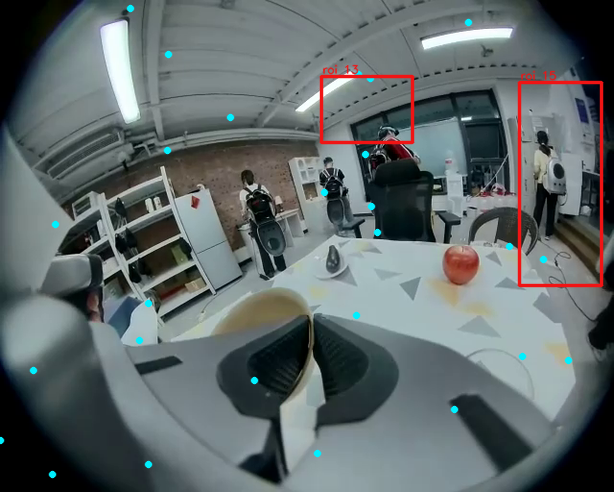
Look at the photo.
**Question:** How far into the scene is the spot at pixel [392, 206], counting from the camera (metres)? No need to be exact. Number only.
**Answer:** 1.0

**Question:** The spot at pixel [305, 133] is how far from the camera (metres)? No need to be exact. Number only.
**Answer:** 3.1

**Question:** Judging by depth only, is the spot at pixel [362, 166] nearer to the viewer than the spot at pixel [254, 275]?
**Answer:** No

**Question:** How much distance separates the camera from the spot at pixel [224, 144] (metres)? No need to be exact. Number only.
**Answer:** 2.4

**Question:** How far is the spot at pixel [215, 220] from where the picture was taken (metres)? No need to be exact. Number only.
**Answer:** 2.0

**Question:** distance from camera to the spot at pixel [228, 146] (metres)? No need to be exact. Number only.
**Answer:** 2.4

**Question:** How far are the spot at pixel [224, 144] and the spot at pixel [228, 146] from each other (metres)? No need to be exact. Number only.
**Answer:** 0.1

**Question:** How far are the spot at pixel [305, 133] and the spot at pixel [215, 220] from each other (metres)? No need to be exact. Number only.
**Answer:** 3.0

